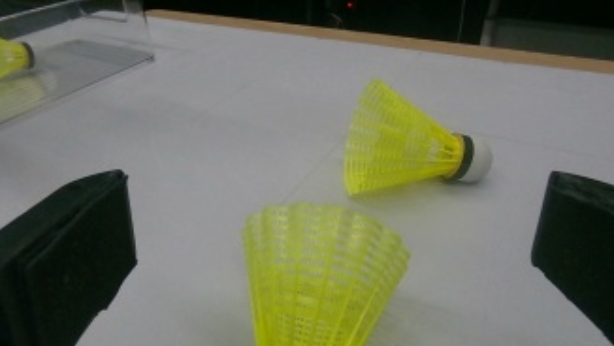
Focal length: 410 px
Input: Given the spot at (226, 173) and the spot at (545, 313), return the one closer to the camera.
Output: the spot at (545, 313)
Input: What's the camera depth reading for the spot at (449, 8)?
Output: about 1555mm
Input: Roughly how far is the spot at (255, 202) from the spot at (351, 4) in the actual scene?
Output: about 1840mm
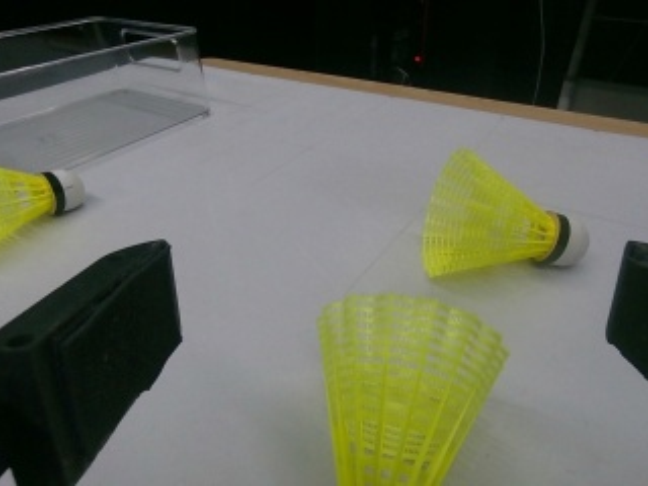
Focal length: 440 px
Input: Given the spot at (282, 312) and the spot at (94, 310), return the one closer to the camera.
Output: the spot at (94, 310)
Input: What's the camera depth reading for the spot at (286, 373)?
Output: about 182mm
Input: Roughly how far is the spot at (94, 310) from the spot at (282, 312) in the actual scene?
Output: about 150mm
